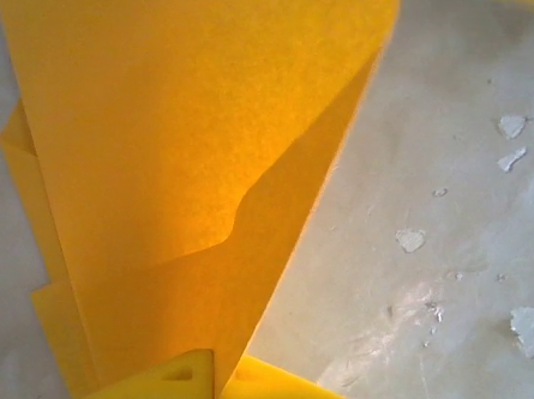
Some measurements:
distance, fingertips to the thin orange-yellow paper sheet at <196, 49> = 8 cm
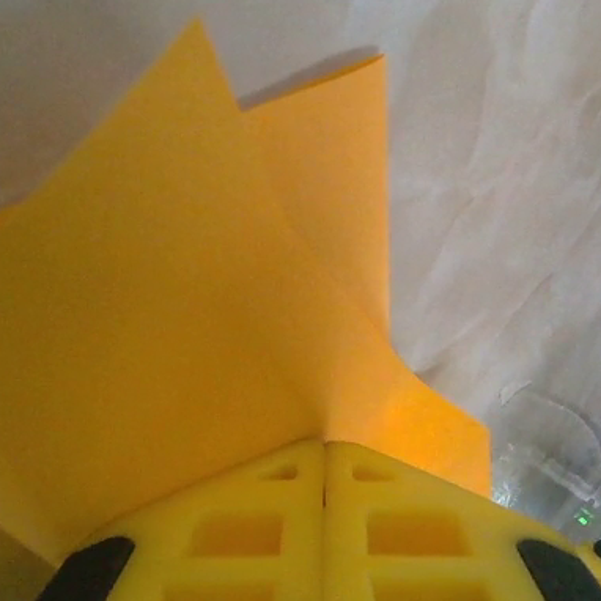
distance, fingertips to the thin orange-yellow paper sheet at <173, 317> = 4 cm
